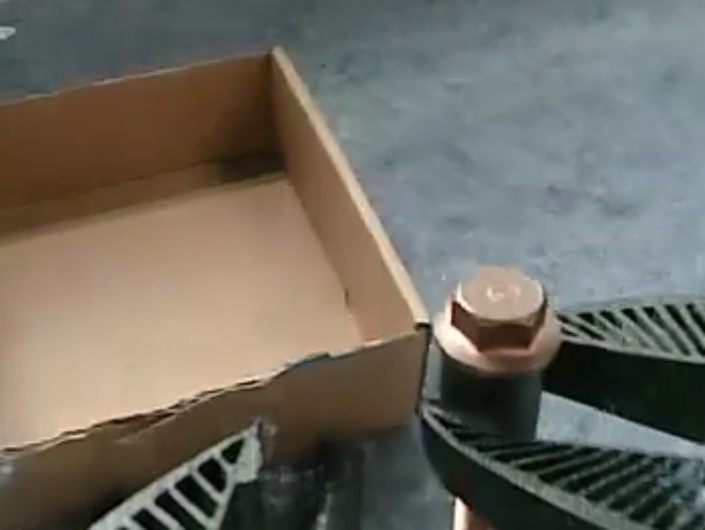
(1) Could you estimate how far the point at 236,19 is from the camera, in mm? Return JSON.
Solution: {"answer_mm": 458}
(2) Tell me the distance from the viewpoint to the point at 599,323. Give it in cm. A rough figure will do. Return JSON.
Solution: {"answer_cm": 17}
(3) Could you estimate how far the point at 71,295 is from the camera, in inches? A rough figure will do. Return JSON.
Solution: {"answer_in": 13}
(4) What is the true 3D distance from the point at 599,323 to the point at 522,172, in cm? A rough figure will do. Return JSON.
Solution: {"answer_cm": 22}
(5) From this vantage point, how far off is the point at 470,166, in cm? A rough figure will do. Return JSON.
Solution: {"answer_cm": 39}
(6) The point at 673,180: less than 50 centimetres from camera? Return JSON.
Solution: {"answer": true}
